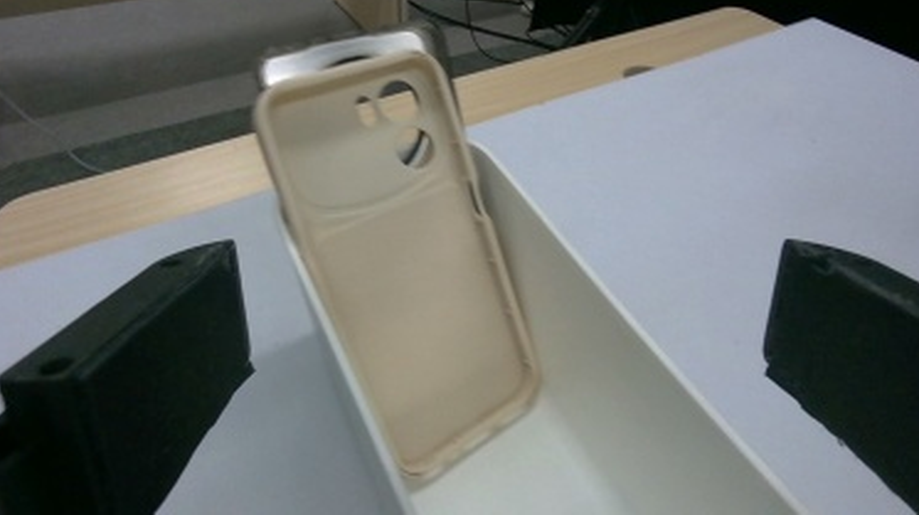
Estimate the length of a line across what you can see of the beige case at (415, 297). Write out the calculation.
True span ≈ 17.2 cm
Edge pixels: (339, 68), (466, 449)
Span in pixels = √((466 - 339)² + (449 - 68)²) = 402 px
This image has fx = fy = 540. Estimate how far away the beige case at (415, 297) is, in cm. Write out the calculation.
Distance from the camera = focal length · true span / span in pixels = 540 · 17.2 / 402 = 23.1 cm
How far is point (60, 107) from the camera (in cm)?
155.5
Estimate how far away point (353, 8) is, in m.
1.978
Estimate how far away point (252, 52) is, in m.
1.828
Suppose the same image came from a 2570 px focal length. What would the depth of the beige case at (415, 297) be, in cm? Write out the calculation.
Distance from the camera = focal length · true span / span in pixels = 2570 · 17.2 / 402 = 110.0 cm
